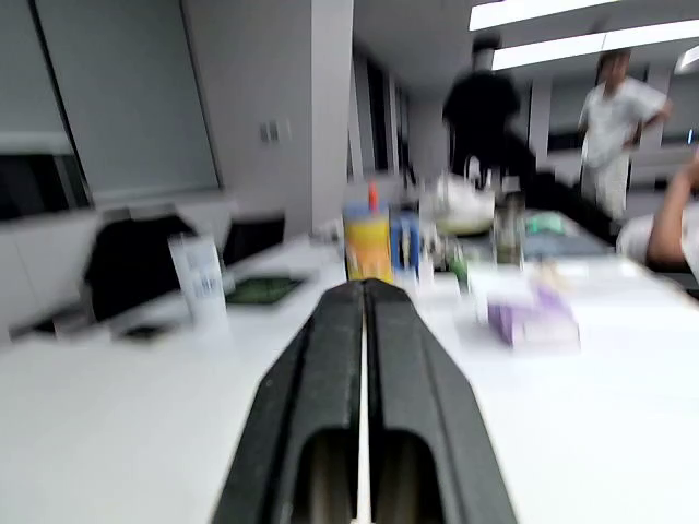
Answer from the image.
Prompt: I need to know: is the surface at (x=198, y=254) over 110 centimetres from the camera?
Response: no

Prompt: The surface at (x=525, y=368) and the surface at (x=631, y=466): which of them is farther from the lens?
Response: surface at (x=525, y=368)

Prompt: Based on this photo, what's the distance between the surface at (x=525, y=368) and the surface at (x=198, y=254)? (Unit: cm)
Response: 61.4

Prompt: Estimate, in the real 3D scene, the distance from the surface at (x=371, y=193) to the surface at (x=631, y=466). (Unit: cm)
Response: 46.1

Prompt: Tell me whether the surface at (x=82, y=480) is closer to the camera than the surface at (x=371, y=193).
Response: yes

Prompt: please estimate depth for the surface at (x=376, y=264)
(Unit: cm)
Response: 57.1

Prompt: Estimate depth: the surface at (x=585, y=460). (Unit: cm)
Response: 29.3

